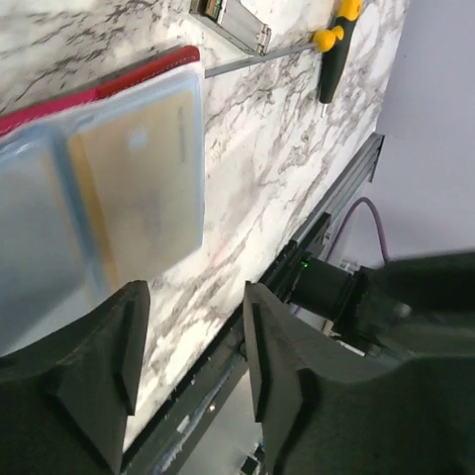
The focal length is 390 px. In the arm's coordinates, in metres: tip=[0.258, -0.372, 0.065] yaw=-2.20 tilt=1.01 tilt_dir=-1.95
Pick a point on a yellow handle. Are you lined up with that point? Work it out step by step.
Yellow handle: pixel (333, 48)
Spot straight below the gripper: (119, 255)
Error right in the image ≈ 0.229 m
Error up in the image ≈ 0.044 m
Image right, in the arm's axes = (cos(yaw), sin(yaw)) = (cos(-2.20), sin(-2.20)) = (-0.589, -0.808)
Image up, in the arm's axes = (-sin(yaw), cos(yaw)) = (0.808, -0.589)
Move = error right × image right + error up × image up = 0.229 × (-0.589, -0.808) + 0.044 × (0.808, -0.589) = (-0.099, -0.211) m
Target = tip + move = (0.258, -0.372) + (-0.099, -0.211) = (0.159, -0.583) m
Distance to move = √((-0.099)² + (-0.211)²) = 0.233 m
Lined up (within 0.02 m)? 0.233 ≥ 0.02, so no
